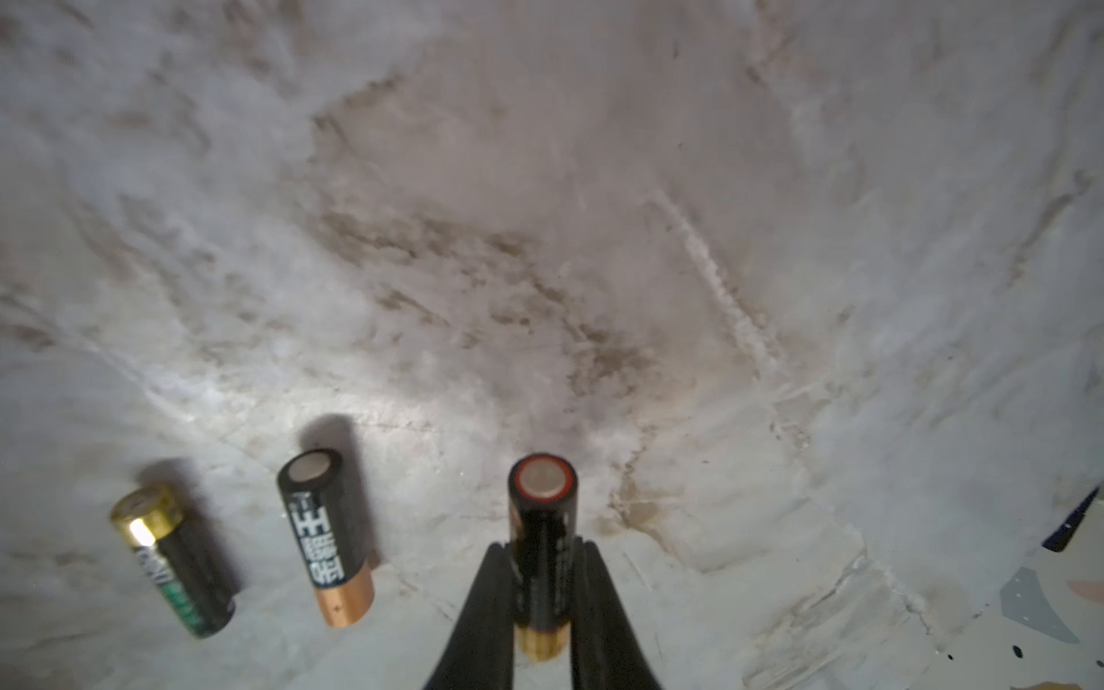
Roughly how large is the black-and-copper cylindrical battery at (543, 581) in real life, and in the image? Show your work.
True span ≈ 4.4 cm
Opposite edges: (543, 454), (543, 660)
Span in the image = 660 − 454 = 206 px
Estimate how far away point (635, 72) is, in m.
0.079
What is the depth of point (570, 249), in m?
0.091
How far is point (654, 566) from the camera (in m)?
0.150
